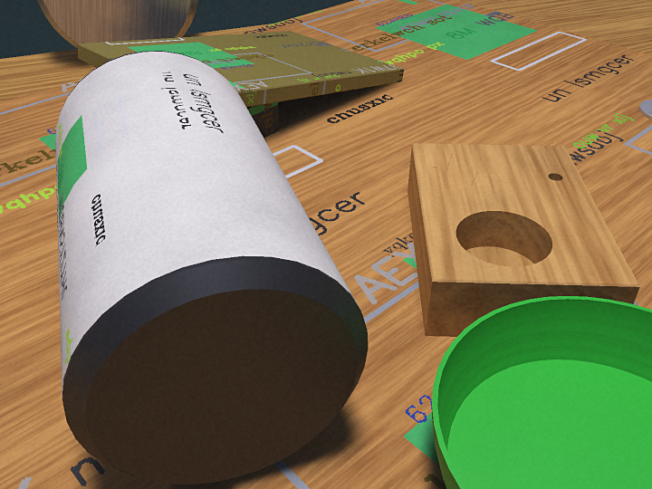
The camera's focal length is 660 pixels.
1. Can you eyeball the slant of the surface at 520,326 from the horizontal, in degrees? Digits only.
78
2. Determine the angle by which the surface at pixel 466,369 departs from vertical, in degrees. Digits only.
15
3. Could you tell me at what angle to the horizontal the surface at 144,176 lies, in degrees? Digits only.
14
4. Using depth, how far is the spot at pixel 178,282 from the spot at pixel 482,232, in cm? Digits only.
13
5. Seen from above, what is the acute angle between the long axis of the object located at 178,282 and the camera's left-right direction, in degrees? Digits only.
71
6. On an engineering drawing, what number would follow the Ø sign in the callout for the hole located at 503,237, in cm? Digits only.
3
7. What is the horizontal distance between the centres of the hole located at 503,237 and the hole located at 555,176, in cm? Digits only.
4
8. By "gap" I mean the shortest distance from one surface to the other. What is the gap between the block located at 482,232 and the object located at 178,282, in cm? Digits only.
3
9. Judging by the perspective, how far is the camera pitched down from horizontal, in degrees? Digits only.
37
